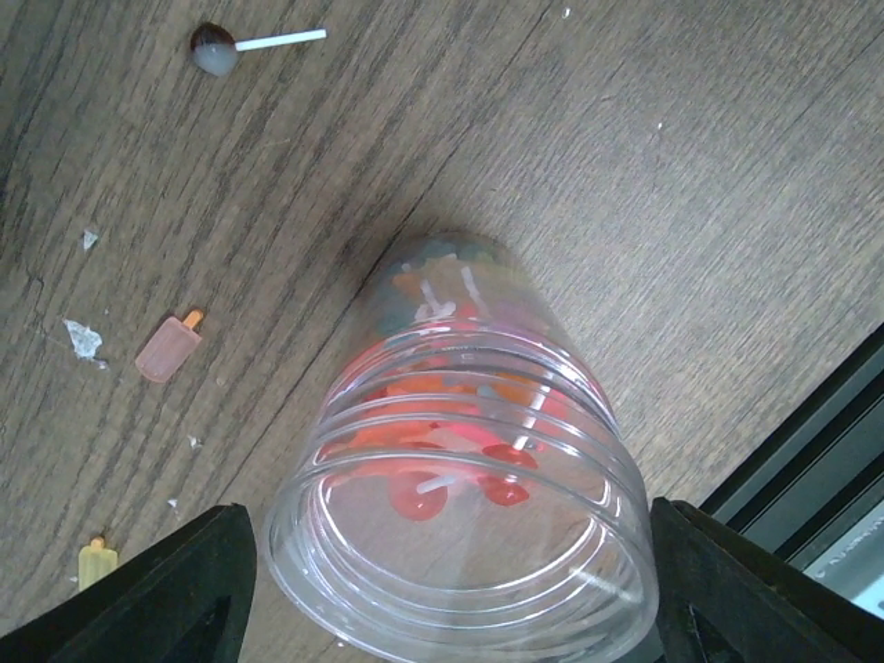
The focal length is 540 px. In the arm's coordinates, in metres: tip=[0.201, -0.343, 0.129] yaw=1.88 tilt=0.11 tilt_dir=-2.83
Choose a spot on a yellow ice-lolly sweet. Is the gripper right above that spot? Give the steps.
Yellow ice-lolly sweet: at (100, 560)
Where the gripper would land: (450, 326)
Error right in the picture ≈ -0.161 m
Error up in the picture ≈ -0.109 m
Picture right, in the arm's axes = (cos(yaw), sin(yaw)) = (cos(1.88), sin(1.88)) = (-0.304, 0.953)
Picture up, in the arm's axes = (-sin(yaw), cos(yaw)) = (-0.953, -0.304)
Move = error right × picture right + error up × picture up = -0.161 × (-0.304, 0.953) + (-0.109) × (-0.953, -0.304) = (0.153, -0.120) m
Goal = tip + move = (0.201, -0.343) + (0.153, -0.120) = (0.354, -0.463) m
Distance to move = √(0.153² + (-0.120)²) = 0.194 m
Lined up (within 0.02 m)? 0.194 ≥ 0.02, so no
